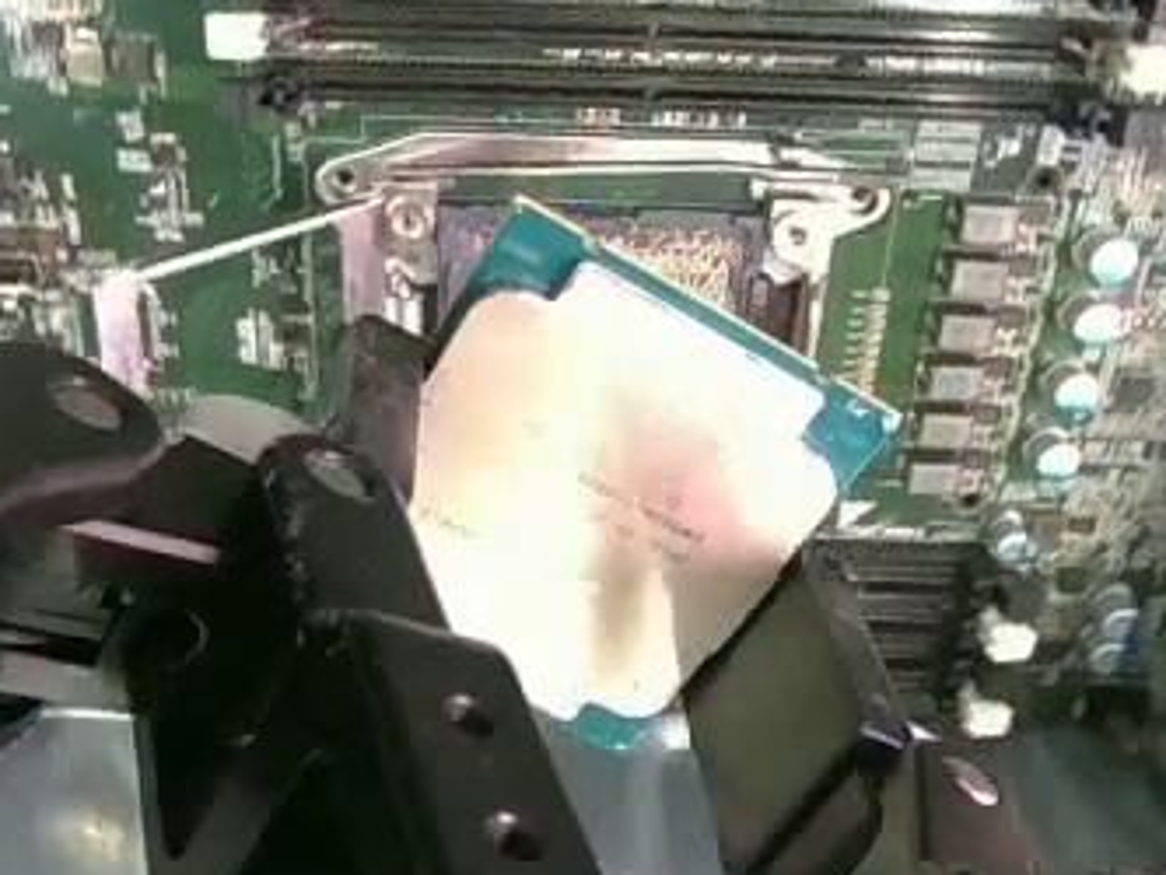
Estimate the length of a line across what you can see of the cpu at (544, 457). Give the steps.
True span ≈ 4.4 cm
Edge pixels: (422, 387), (768, 587)
Apparent span = √((768 - 422)² + (587 - 387)²) = 400 px
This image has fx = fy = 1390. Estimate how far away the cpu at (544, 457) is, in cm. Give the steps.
Distance from the camera = focal length × true span / apparent span = 1390 × 4.4 / 400 = 15.3 cm
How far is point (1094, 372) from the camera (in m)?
0.27
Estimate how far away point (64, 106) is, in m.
0.25
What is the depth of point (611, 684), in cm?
16.0
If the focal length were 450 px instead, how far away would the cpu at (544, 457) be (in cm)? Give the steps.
Distance from the camera = focal length × true span / apparent span = 450 × 4.4 / 400 = 5.0 cm
